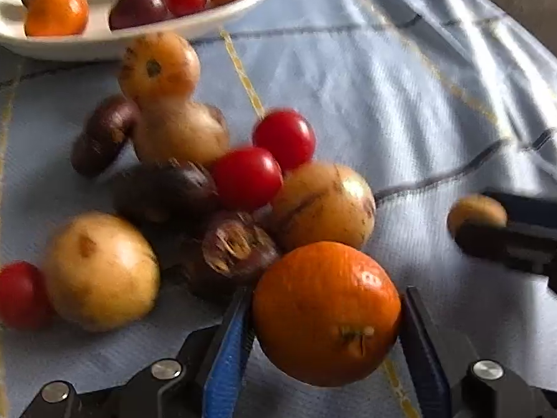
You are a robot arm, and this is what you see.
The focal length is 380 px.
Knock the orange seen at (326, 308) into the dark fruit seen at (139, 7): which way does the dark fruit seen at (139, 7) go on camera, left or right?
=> left
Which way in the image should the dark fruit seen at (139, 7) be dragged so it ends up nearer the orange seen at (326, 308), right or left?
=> right
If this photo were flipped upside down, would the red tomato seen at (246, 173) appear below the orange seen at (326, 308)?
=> yes
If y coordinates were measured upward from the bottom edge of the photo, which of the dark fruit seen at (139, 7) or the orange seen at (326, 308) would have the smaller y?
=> the orange
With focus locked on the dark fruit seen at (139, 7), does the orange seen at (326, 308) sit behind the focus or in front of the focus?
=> in front of the focus
